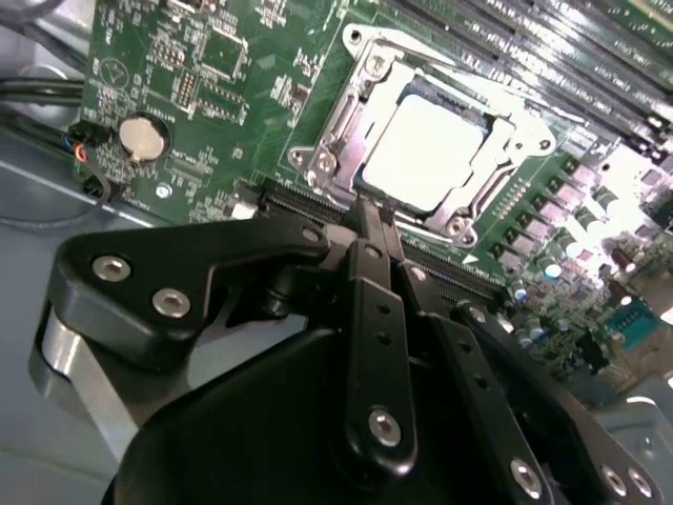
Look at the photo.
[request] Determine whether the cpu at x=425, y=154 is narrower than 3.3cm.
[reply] No.
